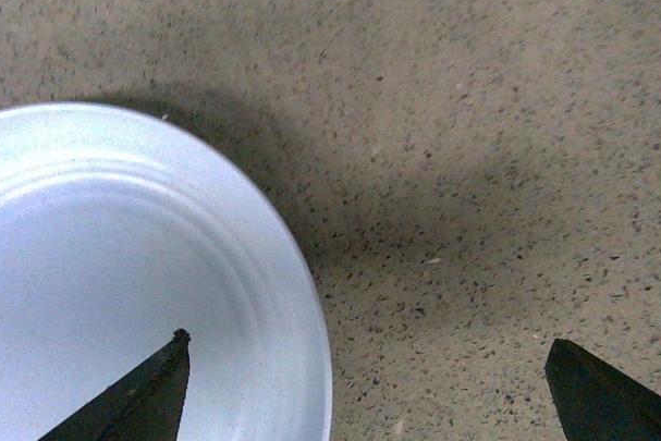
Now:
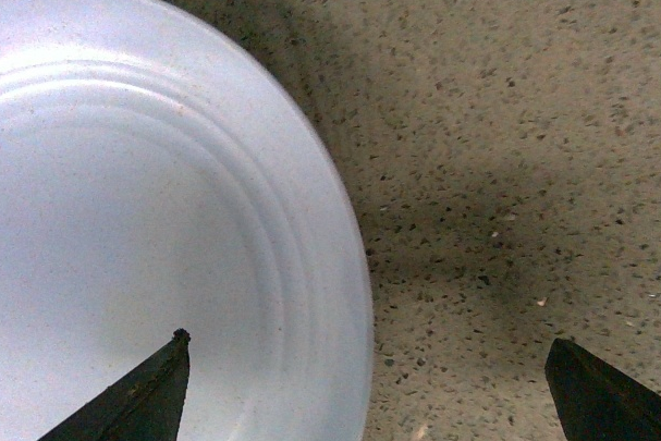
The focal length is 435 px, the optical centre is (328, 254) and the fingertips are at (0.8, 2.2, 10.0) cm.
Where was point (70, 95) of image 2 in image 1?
[74, 187]
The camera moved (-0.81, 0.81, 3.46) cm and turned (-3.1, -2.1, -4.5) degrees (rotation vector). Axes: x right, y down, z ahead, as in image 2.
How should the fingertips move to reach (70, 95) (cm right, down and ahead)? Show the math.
Same point in image 1: (74, 187)
Lens distortion: small
Corrected for the turn = (74, 187) rotated by (3.1, 2.1, 4.5) degrees = (99, 145)
Parallax in y = 145 - 95 = 50 px
Pixels from centre = 145 - 254 = -109 px
Depth = (focal length × move down - pixels from centre × move ahead) / parallax = (435 × 0.81 - (-109) × 3.46) / 50 = (352.35 - (-377.14)) / 50 = 729.49 / 50 = 14.6 cm
Right of the camera ≈ -8.8 cm
Down from the camera ≈ -5.4 cm
Offset = (right, down, depth) - fingertips = (-8.8, -5.4, 14.6) - (0.8, 2.2, 10.0) = (-9.6, -7.6, 4.6) cm
Is that point where the fingertips would close? no
